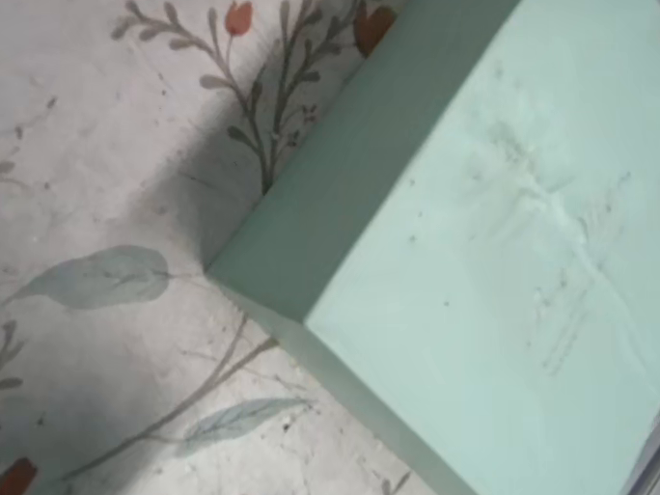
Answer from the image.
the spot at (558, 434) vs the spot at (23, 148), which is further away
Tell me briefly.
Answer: I'd go with the spot at (558, 434).
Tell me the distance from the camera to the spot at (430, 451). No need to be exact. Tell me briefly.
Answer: I'd estimate 0.11 metres.
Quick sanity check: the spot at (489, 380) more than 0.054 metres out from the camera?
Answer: Yes.
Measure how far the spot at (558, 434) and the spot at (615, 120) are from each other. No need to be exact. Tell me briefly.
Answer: The distance is about 0.06 metres.
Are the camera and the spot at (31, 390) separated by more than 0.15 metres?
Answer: No.
